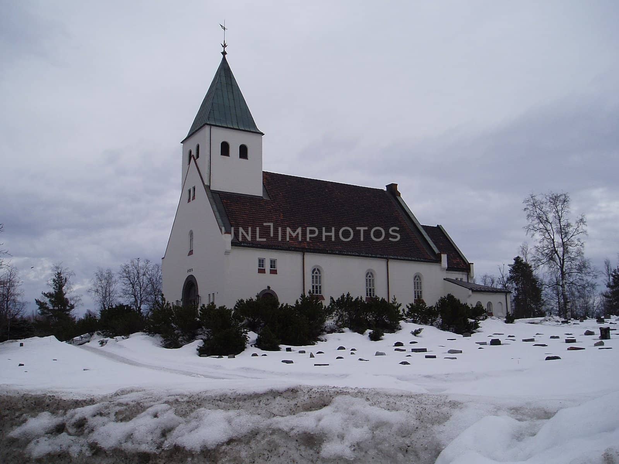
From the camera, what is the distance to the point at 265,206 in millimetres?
35438

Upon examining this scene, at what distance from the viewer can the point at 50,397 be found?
9602 mm

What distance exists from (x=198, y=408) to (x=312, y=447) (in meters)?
2.05

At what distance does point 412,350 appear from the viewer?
59.2 ft

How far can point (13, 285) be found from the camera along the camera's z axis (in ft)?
161

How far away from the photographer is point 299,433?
24.2 feet

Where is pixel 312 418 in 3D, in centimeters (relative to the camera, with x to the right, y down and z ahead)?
(4, 255, 768)

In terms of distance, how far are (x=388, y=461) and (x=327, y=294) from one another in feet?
92.3

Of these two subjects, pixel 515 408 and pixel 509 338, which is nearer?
pixel 515 408

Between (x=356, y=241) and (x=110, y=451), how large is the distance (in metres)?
30.7

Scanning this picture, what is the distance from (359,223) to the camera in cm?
3912

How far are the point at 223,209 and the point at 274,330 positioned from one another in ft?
39.1

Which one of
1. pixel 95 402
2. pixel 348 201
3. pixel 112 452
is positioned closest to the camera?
pixel 112 452

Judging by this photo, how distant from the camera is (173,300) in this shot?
36.6 m

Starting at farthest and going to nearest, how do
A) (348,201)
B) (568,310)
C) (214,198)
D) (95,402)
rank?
1. (568,310)
2. (348,201)
3. (214,198)
4. (95,402)

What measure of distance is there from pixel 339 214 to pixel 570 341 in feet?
71.9

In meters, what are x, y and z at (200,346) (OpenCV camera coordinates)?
(-4.11, 4.33, 21.25)

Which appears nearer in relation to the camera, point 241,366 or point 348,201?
point 241,366

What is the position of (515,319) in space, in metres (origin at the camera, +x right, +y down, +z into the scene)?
(14.86, 6.31, 40.56)

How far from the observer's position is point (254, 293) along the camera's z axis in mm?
32125

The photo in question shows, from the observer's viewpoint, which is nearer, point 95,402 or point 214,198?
point 95,402

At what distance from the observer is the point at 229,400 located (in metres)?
8.68

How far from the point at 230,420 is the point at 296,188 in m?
31.7
